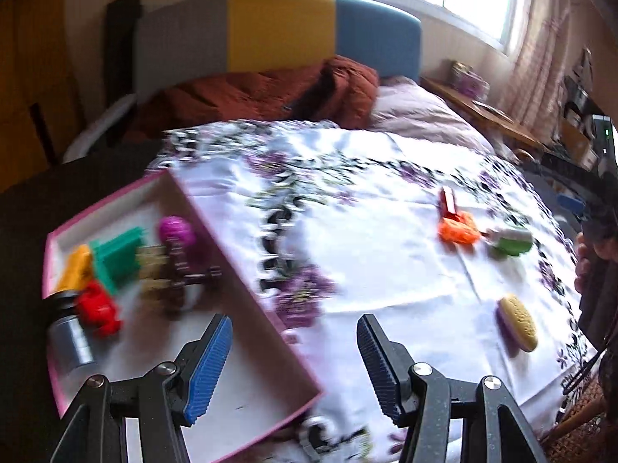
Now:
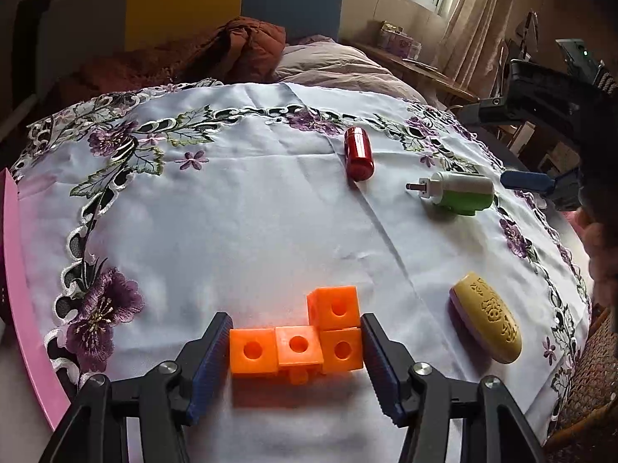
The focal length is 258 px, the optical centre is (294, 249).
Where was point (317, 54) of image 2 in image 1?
[406, 101]
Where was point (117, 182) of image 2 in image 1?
[294, 204]
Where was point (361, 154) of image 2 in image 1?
[451, 210]
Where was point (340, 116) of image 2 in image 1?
[433, 171]
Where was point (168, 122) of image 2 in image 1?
[314, 161]
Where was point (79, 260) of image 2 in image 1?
[273, 255]
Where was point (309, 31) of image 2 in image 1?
[394, 72]
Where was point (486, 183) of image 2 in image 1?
[528, 234]
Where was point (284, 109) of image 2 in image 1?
[396, 163]
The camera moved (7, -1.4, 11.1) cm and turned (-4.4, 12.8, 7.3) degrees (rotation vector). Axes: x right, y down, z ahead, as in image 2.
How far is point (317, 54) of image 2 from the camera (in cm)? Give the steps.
In image 1: (406, 101)
Lens distortion: too large to triangulate
Estimated depth ≈ 50.4 cm
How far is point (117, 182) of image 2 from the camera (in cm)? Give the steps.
In image 1: (294, 204)
Lens distortion: too large to triangulate
Estimated depth ≈ 16.8 cm
